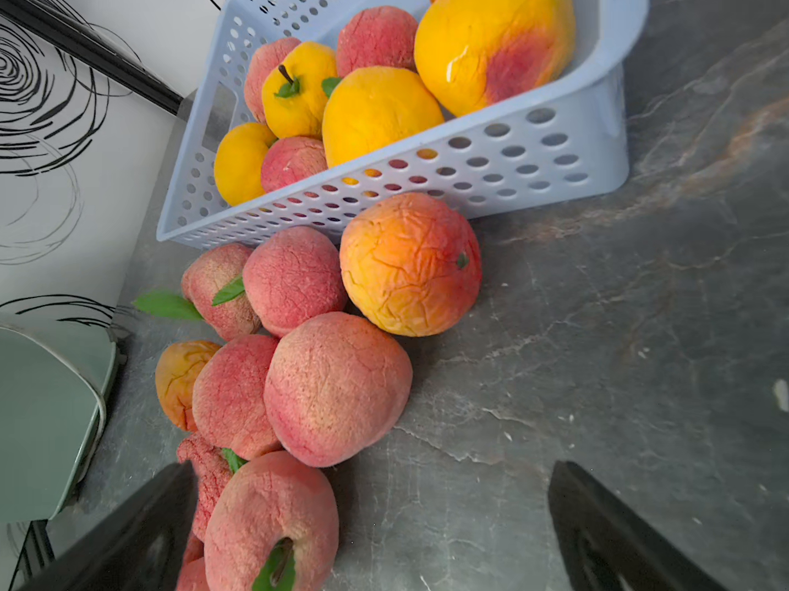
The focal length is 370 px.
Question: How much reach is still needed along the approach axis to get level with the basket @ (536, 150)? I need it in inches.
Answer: 3.2 inches

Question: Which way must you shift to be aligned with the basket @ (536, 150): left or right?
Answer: right

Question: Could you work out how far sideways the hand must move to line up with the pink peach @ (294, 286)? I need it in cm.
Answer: left: 4.7 centimeters

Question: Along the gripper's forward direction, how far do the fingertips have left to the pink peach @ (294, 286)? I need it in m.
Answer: 0.122 meters

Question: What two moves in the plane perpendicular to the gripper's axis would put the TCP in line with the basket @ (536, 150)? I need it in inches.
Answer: right: 2.4 inches / up: 2.5 inches

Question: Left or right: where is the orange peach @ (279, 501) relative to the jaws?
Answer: left

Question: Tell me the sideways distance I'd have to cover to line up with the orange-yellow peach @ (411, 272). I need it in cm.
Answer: right: 1.5 centimeters

